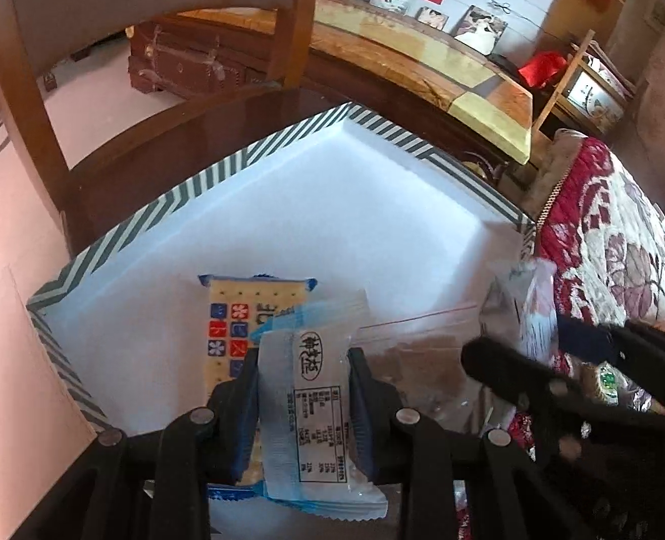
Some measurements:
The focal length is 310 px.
What is the depth separation between the white-and-blue snack packet at <312, 414> and the spot at pixel <275, 260>, the farther of the two?
a. 103 mm
b. 27 mm
c. 53 mm
d. 202 mm
Answer: a
How far back from the lens is the dark wooden table at <145, 146>?
a. 1146 mm
b. 400 mm
c. 677 mm
d. 236 mm
Answer: d
Depth to the yellow cracker pack at <234, 324>, please.
a. 208 mm
b. 146 mm
Answer: b
